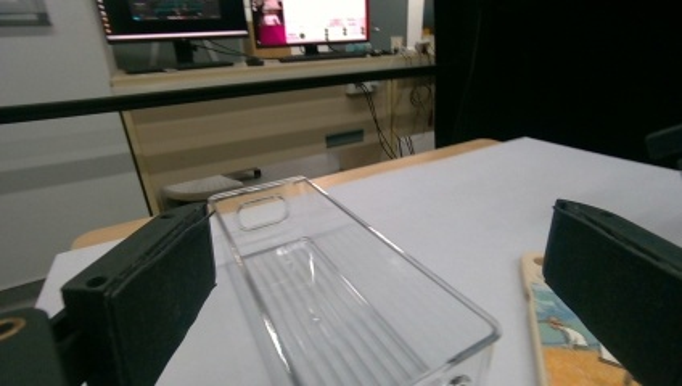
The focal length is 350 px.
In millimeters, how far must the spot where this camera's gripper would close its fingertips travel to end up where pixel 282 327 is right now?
193

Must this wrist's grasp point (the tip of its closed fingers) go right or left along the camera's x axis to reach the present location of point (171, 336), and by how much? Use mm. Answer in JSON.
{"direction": "left", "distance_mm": 45}

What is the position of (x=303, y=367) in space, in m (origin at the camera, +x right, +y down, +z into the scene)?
(-0.026, 0.119, 0.237)

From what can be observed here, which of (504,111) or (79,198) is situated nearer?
(79,198)

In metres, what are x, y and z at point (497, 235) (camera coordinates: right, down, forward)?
(0.171, 0.047, 0.381)

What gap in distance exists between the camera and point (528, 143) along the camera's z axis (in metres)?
0.69

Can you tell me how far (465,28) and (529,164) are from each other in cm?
111.9

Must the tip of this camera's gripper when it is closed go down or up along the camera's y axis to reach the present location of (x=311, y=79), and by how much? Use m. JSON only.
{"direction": "up", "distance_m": 0.403}

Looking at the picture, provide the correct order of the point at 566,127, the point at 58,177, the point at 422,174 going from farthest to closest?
the point at 566,127, the point at 58,177, the point at 422,174

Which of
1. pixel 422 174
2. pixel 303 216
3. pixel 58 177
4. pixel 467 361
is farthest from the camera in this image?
pixel 58 177

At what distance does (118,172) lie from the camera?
128.1 cm

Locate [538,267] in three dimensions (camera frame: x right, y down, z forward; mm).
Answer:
(175, 67, 309)

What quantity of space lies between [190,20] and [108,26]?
33.1 centimetres

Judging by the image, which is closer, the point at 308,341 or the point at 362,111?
the point at 308,341

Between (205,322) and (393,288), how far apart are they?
0.522 ft

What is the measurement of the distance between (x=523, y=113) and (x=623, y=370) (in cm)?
155.6

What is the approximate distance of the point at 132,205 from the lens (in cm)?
134.3

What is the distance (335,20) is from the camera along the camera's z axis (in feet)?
6.03

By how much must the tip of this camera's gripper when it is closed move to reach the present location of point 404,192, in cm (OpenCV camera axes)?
(8.1, -0.8, 38.9)

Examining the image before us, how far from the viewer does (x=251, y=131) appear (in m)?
1.52

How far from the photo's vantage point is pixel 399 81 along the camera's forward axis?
1800 mm

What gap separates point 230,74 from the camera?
1378mm

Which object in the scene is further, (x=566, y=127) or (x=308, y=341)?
(x=566, y=127)

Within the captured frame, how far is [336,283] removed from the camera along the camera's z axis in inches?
12.36

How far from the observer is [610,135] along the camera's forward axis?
1.21 meters

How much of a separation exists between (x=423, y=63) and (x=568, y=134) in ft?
2.52

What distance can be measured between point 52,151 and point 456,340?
56.69 inches
